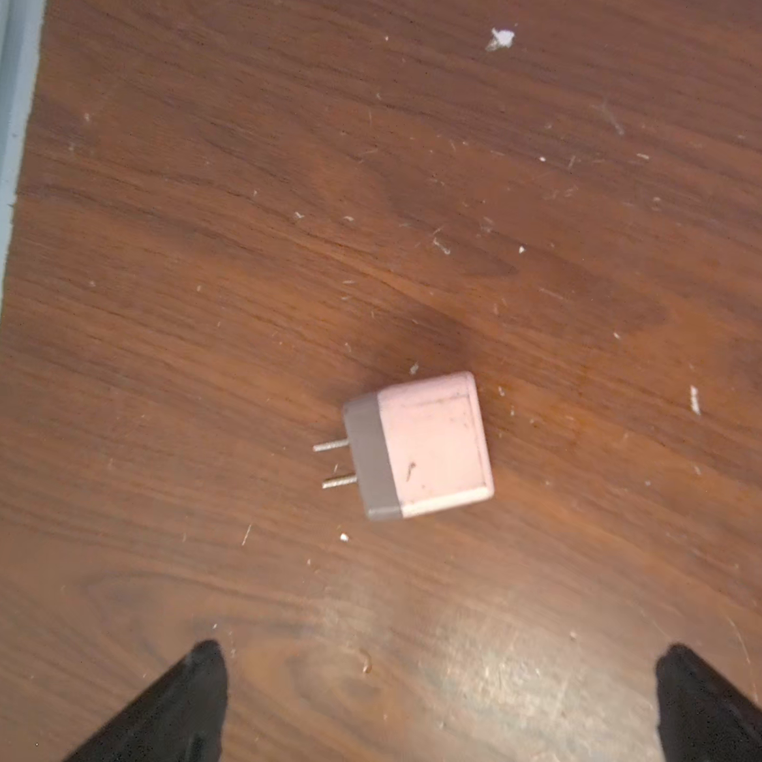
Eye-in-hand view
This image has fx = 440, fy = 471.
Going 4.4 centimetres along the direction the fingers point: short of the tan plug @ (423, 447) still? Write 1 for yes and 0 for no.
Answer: 1
